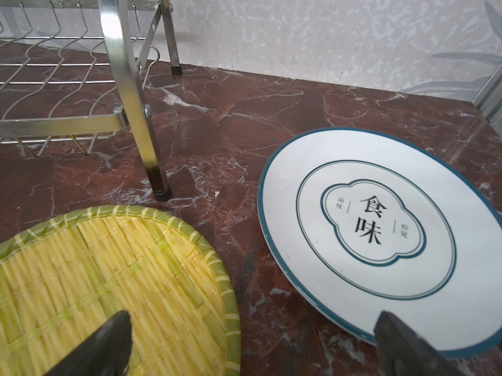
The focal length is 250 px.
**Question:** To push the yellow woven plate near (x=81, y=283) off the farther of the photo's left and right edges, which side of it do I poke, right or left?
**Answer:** left

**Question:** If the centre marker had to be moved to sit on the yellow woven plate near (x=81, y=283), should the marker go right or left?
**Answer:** left

